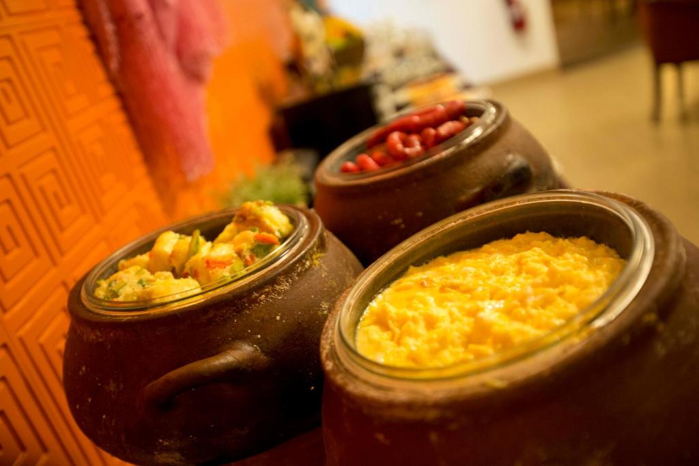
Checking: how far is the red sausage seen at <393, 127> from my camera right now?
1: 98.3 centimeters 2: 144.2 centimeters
1
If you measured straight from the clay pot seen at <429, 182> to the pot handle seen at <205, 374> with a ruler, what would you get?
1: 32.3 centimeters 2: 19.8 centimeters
1
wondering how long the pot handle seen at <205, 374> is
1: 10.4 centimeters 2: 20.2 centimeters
1
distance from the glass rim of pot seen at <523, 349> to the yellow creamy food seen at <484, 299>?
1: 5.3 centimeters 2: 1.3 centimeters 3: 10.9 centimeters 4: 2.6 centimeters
3
